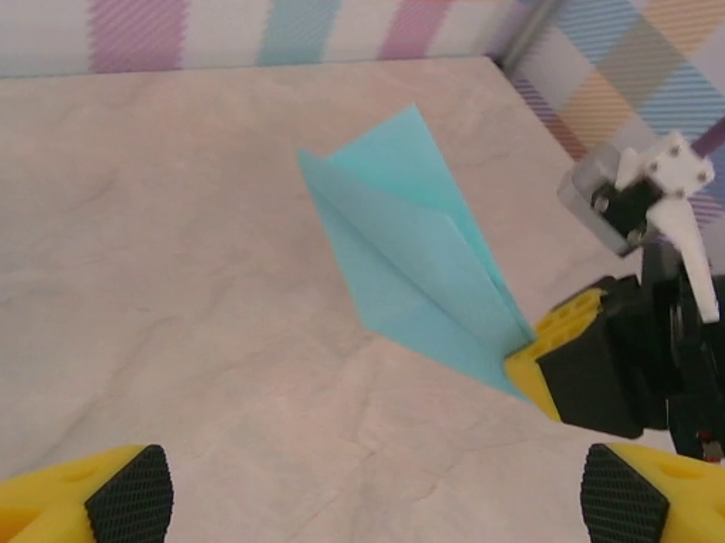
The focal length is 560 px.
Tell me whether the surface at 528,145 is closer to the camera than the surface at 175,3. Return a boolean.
false
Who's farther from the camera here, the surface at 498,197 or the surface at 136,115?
The surface at 498,197 lies farther out.
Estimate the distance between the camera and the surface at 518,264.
Close to 59.7 cm.
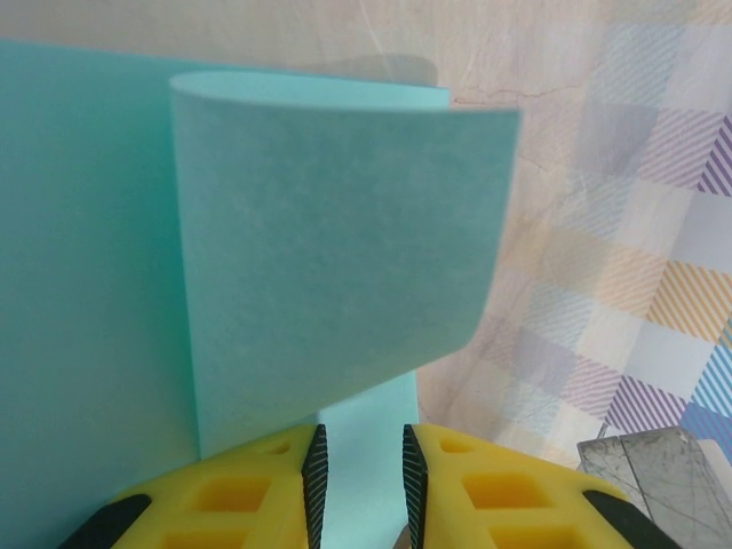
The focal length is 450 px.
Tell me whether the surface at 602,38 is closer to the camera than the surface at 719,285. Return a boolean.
true
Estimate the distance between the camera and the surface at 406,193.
Close to 8.6 cm.
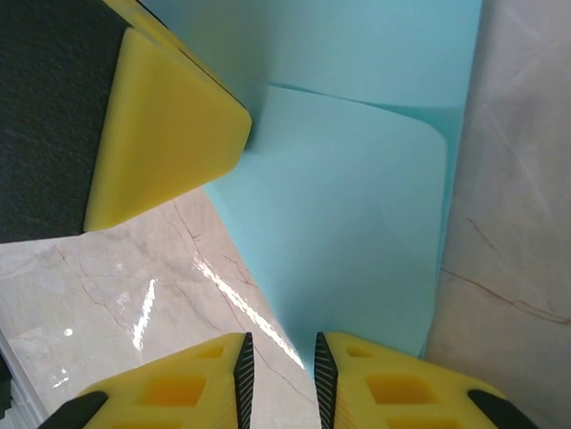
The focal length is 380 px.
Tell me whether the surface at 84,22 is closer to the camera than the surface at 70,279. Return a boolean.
true
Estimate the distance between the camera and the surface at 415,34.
Close to 6.6 cm.
